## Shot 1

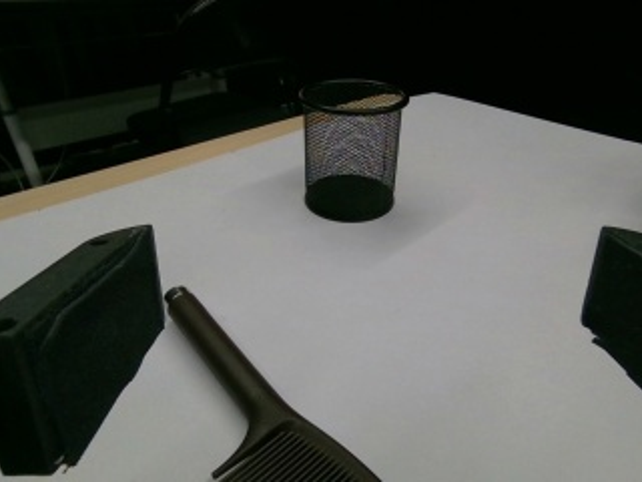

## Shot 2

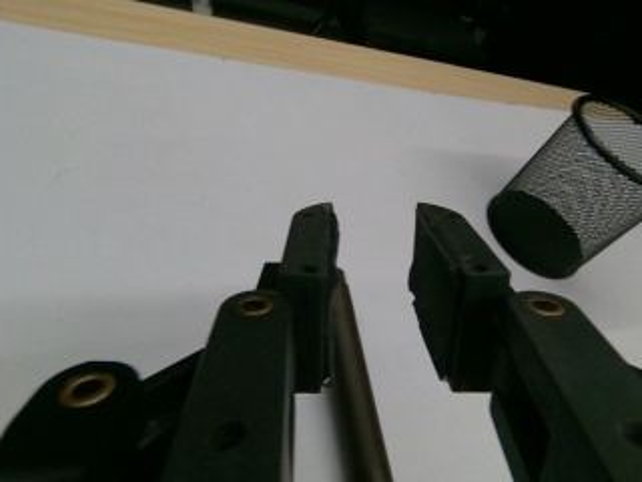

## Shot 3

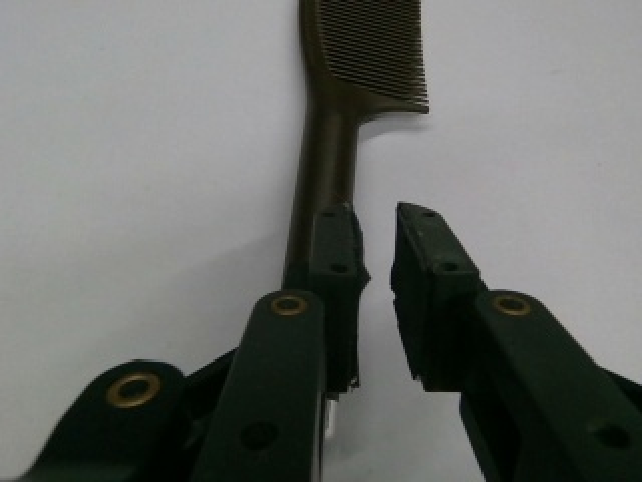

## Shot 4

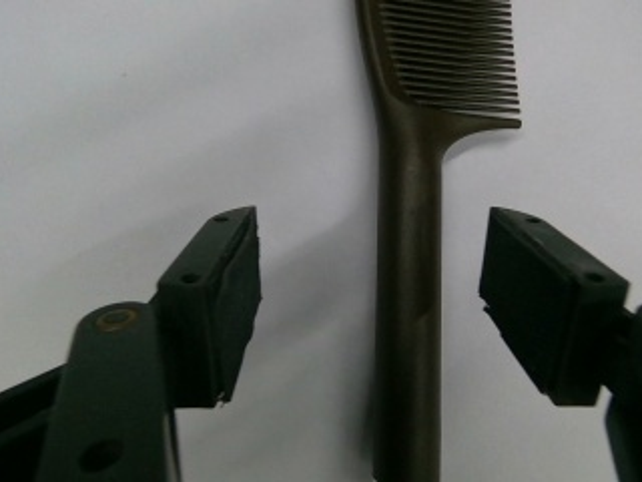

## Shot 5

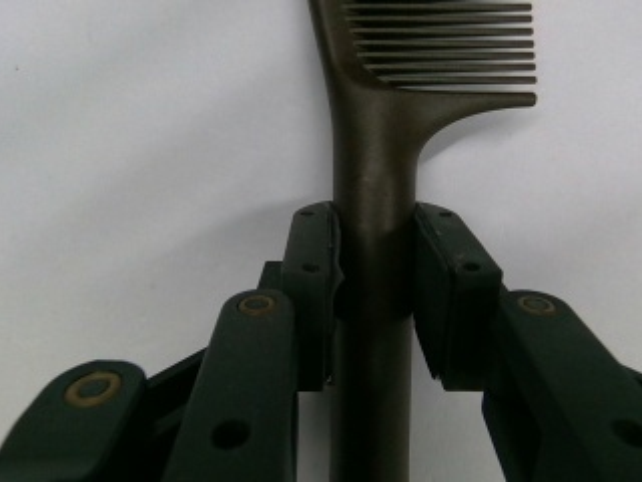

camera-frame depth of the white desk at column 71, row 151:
10.9 centimeters
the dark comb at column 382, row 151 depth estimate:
8.4 centimeters
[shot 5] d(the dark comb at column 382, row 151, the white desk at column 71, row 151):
7.7 centimeters
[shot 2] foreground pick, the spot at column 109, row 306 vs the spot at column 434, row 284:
The spot at column 434, row 284
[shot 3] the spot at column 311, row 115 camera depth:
14.9 centimeters
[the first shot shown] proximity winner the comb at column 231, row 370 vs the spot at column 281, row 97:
The comb at column 231, row 370
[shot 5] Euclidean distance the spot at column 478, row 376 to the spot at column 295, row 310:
3.6 centimeters
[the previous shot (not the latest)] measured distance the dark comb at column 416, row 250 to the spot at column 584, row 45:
9.4 centimeters
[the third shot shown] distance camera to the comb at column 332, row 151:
14.0 centimeters
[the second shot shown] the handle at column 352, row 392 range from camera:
19.4 centimeters
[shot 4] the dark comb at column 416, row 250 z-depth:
12.3 centimeters
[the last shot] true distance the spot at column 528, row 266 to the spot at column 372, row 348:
5.0 centimeters
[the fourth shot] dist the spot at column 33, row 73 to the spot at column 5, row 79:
0.8 centimeters
